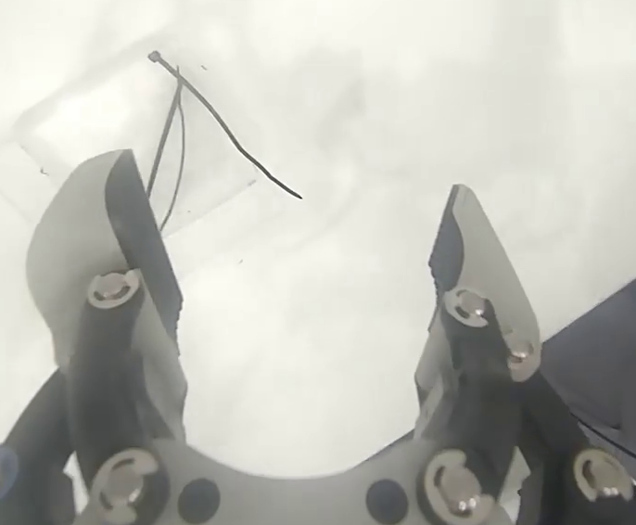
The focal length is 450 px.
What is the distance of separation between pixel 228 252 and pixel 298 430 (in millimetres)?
165

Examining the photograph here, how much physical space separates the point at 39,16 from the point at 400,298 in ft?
0.873

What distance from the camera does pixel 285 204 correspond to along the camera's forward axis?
0.253 m

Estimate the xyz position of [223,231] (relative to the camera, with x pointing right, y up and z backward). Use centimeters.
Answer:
(-5.3, 1.8, -25.0)

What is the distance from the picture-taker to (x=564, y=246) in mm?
350

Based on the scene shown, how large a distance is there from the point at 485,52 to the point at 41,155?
246 millimetres

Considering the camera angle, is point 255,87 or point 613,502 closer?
point 613,502

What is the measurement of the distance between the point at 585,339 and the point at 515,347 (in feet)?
2.256

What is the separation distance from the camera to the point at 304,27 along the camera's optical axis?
0.207 m

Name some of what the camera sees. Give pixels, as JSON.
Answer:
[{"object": "looped zip tie", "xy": [179, 110]}, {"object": "clear sheet", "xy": [94, 121]}]

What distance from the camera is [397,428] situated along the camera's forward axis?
38.9 cm

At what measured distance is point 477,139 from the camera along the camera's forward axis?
10.77 inches

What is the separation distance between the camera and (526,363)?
0.287 feet

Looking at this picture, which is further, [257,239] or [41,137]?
[257,239]

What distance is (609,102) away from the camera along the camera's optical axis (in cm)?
29.4

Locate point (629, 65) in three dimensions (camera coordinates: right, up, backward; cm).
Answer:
(21.2, 13.2, -28.4)

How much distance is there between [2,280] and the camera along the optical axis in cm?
22.3

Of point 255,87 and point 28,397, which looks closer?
point 255,87
